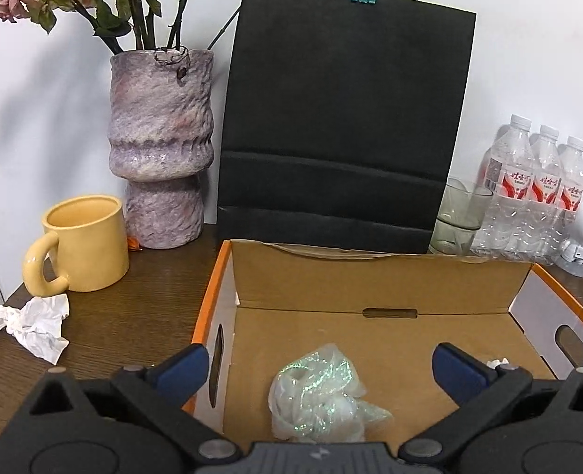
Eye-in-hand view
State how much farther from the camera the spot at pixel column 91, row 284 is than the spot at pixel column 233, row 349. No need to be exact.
45 mm
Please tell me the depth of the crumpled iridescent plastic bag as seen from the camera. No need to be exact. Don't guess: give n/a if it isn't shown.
184 mm
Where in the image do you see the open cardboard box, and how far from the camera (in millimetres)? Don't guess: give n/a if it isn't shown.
column 380, row 283, 328 mm
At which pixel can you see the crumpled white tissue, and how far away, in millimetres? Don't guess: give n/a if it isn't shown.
column 24, row 326, 246 mm
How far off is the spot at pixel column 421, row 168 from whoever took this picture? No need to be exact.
368 mm
